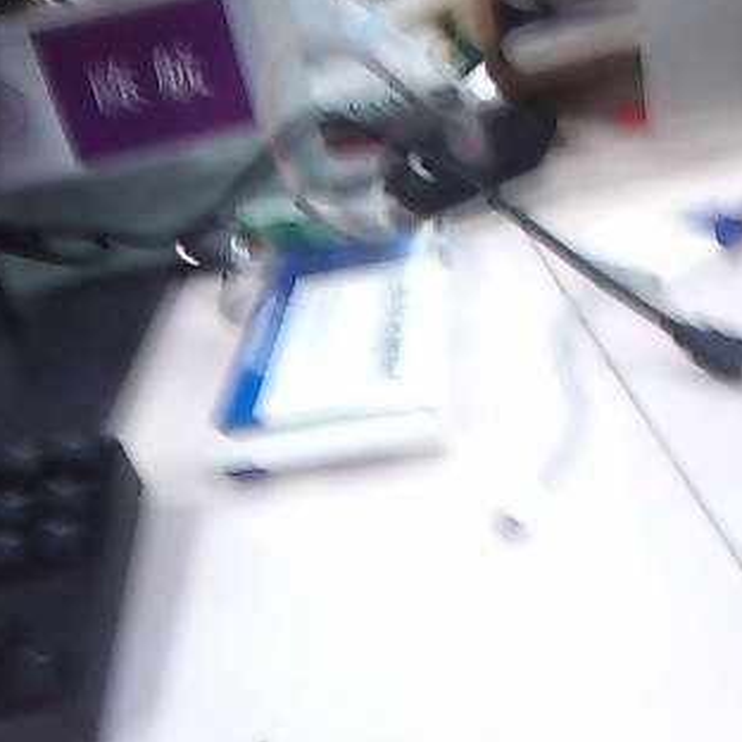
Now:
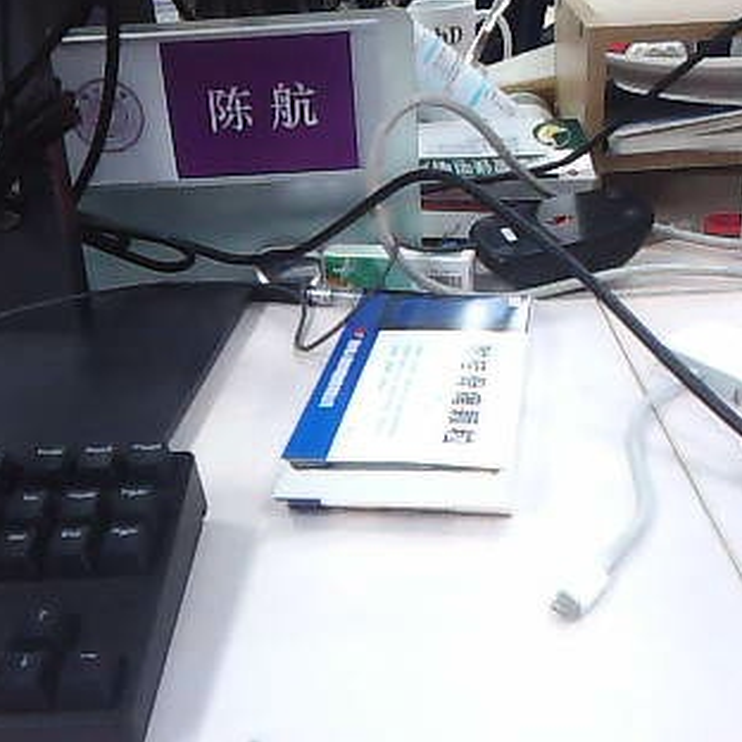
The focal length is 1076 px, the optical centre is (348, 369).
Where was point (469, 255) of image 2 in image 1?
[382, 196]
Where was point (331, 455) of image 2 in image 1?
[265, 417]
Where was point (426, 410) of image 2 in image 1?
[353, 356]
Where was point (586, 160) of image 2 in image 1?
[482, 74]
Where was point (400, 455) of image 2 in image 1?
[332, 405]
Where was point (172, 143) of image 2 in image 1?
[64, 133]
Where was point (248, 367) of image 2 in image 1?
[176, 345]
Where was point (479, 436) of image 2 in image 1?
[406, 372]
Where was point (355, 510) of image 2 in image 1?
[295, 467]
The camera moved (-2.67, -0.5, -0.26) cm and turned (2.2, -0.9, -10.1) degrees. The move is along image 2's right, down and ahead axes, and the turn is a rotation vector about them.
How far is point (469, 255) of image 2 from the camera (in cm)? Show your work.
Match in image 1: (382, 196)
Lens distortion: small
Without the rotation = (382, 196) rotated by (-2.2, 0.9, 10.1) degrees = (425, 248)
Shift in x = 425 - 469 = -44 px
Pixels from centre = 425 - 348 = 77 px
Depth = (focal length · move right - pixels from centre · move ahead) / shift = (1076 · (-2.67) - 77 · (-0.26)) / (-44) = (-2872.92 - (-20.02)) / (-44) = -2852.9 / (-44) = 64.8 cm
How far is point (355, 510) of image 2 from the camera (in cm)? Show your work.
Match in image 1: (295, 467)
Lens distortion: small
Without the rotation = (295, 467) rotated by (-2.2, 0.9, 10.1) degrees = (292, 499)
Shift in x = 292 - 355 = -63 px
Pixels from centre = 292 - 348 = -56 px
Depth = (focal length · move right - pixels from centre · move ahead) / shift = (1076 · (-2.67) - (-56) · (-0.26)) / (-63) = (-2872.92 - 14.56) / (-63) = -2887.48 / (-63) = 45.8 cm
